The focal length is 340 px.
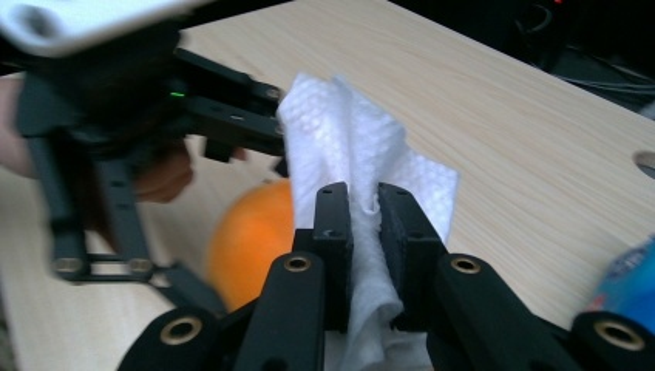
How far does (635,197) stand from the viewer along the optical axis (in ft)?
1.002

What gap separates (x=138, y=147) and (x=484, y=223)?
257 mm

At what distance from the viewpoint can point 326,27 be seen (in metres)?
0.516

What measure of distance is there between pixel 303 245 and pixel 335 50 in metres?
0.439

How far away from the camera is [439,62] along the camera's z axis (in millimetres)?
454

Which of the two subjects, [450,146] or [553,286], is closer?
[553,286]

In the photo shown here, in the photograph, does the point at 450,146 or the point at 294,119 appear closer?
the point at 294,119

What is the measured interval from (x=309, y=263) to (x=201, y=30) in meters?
0.525

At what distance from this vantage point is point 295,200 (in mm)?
117

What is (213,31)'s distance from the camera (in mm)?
493

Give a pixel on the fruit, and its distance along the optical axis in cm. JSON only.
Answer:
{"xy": [255, 238], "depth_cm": 10.8}

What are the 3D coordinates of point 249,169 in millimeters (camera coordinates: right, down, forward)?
(-72, -15, 310)

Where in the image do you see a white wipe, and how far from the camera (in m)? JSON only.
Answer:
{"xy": [348, 163], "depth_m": 0.123}

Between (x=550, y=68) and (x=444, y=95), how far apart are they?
4.779 ft

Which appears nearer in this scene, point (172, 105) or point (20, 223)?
point (172, 105)

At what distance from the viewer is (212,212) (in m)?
0.276

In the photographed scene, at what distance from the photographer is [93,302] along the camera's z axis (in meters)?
0.223

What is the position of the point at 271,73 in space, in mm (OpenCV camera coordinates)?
(-70, -141, 422)

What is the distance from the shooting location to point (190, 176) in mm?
204
